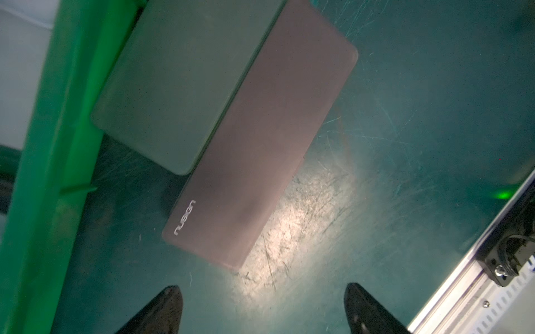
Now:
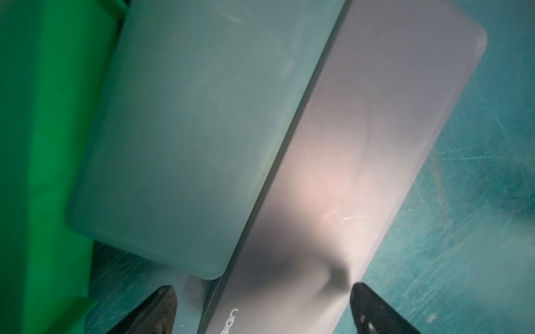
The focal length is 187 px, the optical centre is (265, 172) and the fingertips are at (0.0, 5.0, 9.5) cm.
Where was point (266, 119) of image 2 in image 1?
[223, 77]
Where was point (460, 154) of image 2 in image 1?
[361, 133]
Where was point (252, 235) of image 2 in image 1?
[210, 149]
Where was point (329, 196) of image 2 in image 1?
[261, 133]
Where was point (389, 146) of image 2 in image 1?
[299, 109]
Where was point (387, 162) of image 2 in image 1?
[297, 119]
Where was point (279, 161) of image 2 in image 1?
[230, 104]
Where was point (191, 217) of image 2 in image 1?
[172, 129]
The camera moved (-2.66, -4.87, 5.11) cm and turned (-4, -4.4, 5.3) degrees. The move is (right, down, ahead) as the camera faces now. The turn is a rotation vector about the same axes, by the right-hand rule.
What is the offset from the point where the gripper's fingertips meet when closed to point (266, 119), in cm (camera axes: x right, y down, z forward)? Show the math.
In image 1: (223, 77)
Lens distortion: small, but non-square pixels can throw off triangulation
Estimated depth ≈ 8.1 cm
Right of the camera ≈ 0.1 cm
Down from the camera ≈ -2.1 cm
From the fingertips = (right, down, depth) − fingertips = (0.1, -2.1, 8.1) − (0.0, 5.0, 9.5) = (0.1, -7.1, -1.4) cm
Between the fingers? no
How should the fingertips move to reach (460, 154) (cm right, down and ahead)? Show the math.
In image 1: (361, 133)
Lens distortion: small
Corrected for the turn = (361, 133) rotated by (4, 4.4, -5.3) degrees = (377, 107)
Disparity in x = 377 − 460 = -83 px
Pixels from centre = 377 − 265 = 112 px
Depth = (focal length × move right − pixels from centre × move ahead) ÷ disparity = (187 × (-2.66) − 112 × 5.11) ÷ (-83) = (-497.42 − 572.32) ÷ (-83) = -1069.74 ÷ (-83) = 12.9 cm
Right of the camera = (x − centre x) × depth ÷ focal length = (460 − 265) × 12.9 ÷ 187 = 13.5 cm
Down from the camera = (y − centre y) × depth ÷ focal length = (154 − 172) × 12.9 ÷ 187 = -1.2 cm
From the fingertips = (right, down, depth) − fingertips = (13.5, -1.2, 12.9) − (0.0, 5.0, 9.5) = (13.5, -6.2, 3.4) cm
Between the fingers? no
